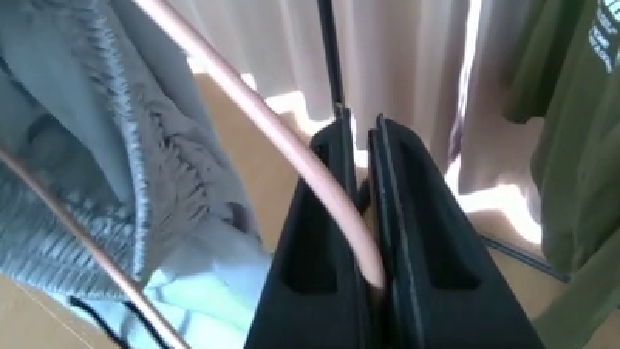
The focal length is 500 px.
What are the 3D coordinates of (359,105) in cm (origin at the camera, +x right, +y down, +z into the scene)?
(11.6, -16.0, 116.9)

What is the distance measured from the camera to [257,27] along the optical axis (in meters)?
1.133

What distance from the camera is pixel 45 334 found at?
122.3cm

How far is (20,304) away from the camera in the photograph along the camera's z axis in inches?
50.04

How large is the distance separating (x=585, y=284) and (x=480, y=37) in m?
0.457

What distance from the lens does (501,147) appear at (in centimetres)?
105.3

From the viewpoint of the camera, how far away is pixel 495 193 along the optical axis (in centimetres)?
119.6

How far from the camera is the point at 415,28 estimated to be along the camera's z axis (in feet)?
2.826

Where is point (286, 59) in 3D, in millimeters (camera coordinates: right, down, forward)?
(-56, -284, 1240)

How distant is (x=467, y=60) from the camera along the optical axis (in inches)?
34.89

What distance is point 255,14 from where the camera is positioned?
3.610 ft

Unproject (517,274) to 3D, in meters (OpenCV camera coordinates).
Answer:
(0.458, 0.220, 1.109)

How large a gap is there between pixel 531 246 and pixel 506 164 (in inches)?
7.78

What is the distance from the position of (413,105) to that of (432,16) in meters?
0.262

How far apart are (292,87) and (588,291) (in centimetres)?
95.2

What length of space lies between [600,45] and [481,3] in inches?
11.56

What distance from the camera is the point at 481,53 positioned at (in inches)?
33.04
